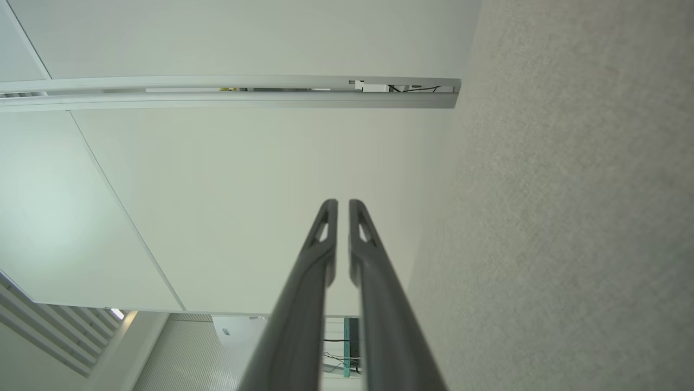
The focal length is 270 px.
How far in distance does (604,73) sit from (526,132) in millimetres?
64

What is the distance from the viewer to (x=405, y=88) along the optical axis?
2.119ft

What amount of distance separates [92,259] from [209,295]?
47.2 centimetres

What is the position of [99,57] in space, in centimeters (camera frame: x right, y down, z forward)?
(-58.9, -32.1, 60.7)

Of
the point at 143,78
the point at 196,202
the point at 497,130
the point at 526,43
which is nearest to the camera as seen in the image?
the point at 526,43

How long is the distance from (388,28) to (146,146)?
711 millimetres

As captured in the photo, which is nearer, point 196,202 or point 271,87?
point 271,87

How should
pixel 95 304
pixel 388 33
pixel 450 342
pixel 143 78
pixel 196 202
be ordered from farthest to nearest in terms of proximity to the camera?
pixel 95 304 > pixel 196 202 > pixel 143 78 > pixel 388 33 > pixel 450 342

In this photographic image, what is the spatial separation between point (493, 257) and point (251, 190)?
72.4 cm

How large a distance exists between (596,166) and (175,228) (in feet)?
3.568

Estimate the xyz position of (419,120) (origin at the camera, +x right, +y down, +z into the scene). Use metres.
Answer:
(0.184, -0.180, 0.670)

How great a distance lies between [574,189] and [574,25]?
0.310 feet

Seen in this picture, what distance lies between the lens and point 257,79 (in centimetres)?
62.6

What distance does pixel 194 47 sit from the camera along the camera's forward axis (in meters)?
0.591

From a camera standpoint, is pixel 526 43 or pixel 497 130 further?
pixel 497 130

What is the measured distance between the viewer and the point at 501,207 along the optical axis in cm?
22.3

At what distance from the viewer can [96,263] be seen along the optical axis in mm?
1036

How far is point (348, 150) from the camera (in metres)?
0.727

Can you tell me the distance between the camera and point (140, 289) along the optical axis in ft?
3.726

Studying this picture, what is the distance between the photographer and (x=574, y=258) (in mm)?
149

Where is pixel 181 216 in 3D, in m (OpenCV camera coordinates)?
(-0.557, 0.083, 0.892)

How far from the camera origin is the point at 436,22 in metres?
0.544

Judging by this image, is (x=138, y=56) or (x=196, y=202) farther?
(x=196, y=202)
